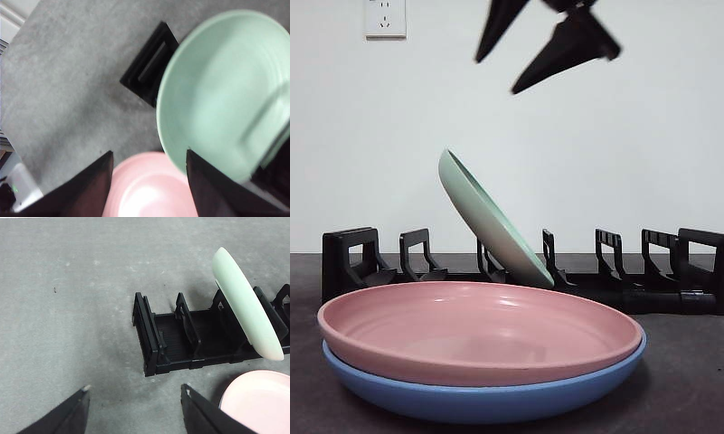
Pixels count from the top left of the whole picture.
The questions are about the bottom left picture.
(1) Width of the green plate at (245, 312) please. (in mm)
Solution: 39 mm
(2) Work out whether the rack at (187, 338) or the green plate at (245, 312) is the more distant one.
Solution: the rack
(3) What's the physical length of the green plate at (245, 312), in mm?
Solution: 172 mm
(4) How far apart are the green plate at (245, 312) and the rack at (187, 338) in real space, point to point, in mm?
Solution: 125 mm
